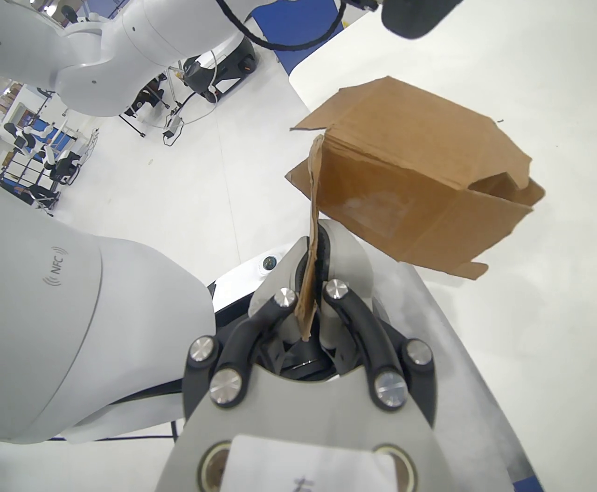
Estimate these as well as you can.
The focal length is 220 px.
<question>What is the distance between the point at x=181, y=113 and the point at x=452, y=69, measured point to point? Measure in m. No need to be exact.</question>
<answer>3.04</answer>
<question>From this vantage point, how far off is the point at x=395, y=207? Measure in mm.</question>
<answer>122</answer>
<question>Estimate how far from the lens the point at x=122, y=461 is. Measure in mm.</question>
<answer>1148</answer>
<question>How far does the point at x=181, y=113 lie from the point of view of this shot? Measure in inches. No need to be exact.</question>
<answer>102</answer>
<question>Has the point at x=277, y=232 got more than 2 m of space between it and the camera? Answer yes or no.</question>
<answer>no</answer>
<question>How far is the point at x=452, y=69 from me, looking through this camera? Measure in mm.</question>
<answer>362</answer>
